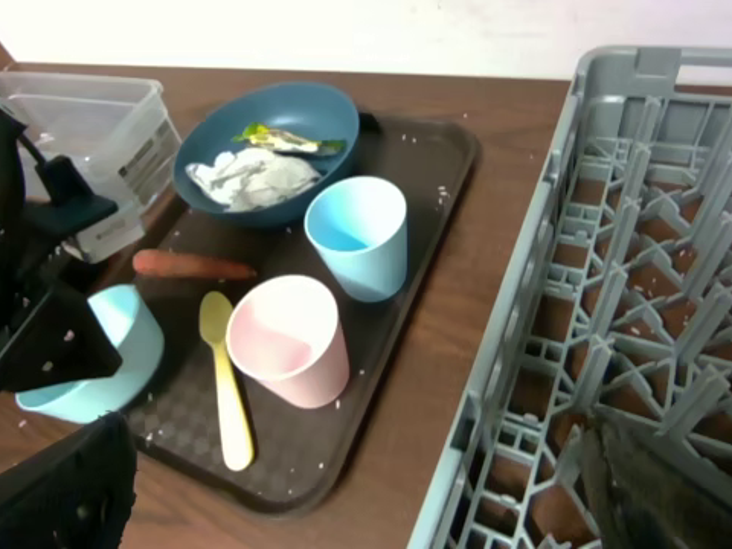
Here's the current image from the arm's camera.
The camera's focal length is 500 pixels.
**Question:** If you stretched a string from the spot at <575, 471> straight to the spot at <708, 519>, how long would it be (m)?
**Answer:** Best guess: 0.270 metres.

**Question:** Which one is less deep in the scene, the spot at <557, 414> or the spot at <708, 519>?
**Answer:** The spot at <708, 519> is in front.

**Question:** Calculate the distance from the spot at <510, 237> to the spot at <295, 151>. [m]
**Answer:** approx 0.228 metres

**Question:** Estimate the camera's range to the spot at <23, 241>. [m]
**Answer:** 0.262 metres or so.

**Question:** how far away is the spot at <295, 151> from the camera in this shot
[m]
**Answer:** Looks like 0.502 metres.

**Question:** what depth is the spot at <575, 471> at
[m]
**Answer:** The depth is 0.305 metres.

